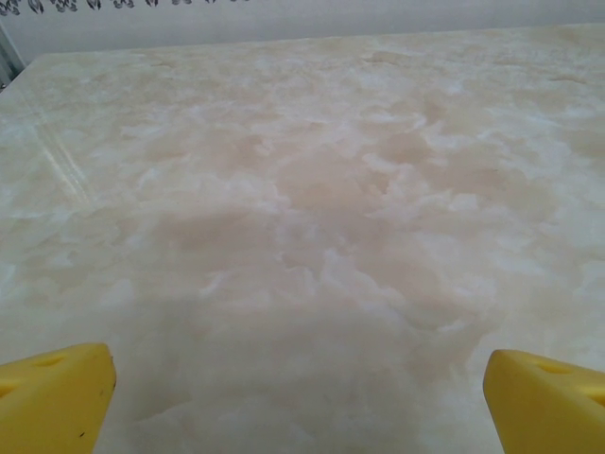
Comparing how far the surface at x=24, y=242 and the surface at x=84, y=332 are from the camera, the farther is the surface at x=24, y=242.
Subtracting the depth of the surface at x=260, y=427 from that of the surface at x=17, y=302 gives 4.5 cm.
Measured from the camera, the surface at x=250, y=199 is 23.4 cm away.
The camera sees the surface at x=31, y=343 at a depth of 17.5 cm.
The actual distance between the surface at x=84, y=332 and the surface at x=260, y=427 is close to 9.8 cm.
The surface at x=194, y=365 lies at roughly 16.5 cm from the camera.
The surface at x=194, y=365 and the surface at x=250, y=199 are 10.7 cm apart.
